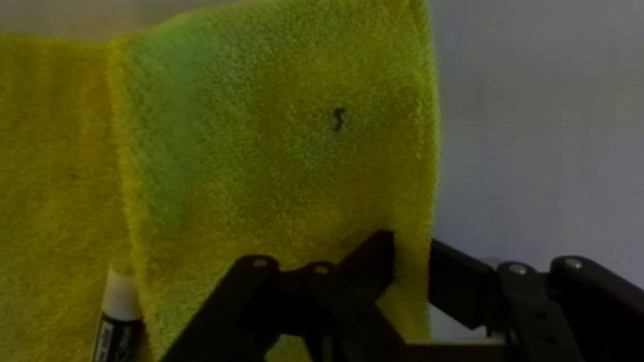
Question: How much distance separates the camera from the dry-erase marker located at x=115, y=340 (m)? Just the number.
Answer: 0.172

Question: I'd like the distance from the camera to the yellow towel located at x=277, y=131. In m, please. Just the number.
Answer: 0.152

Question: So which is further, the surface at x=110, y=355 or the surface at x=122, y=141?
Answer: surface at x=110, y=355

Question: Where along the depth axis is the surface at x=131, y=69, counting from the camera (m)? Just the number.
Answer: 0.139

